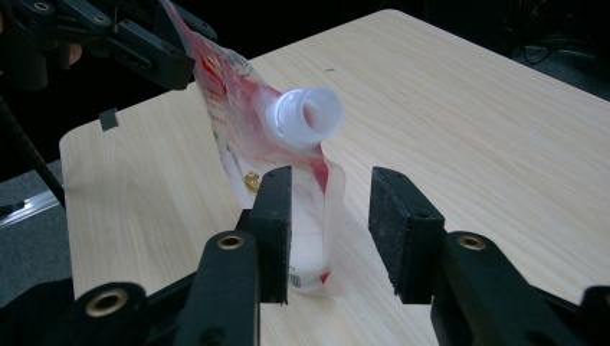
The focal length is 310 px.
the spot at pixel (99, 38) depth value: 16 centimetres
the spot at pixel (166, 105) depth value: 45 centimetres
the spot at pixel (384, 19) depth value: 56 centimetres
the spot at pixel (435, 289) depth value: 8 centimetres
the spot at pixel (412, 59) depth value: 47 centimetres
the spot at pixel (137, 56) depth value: 17 centimetres
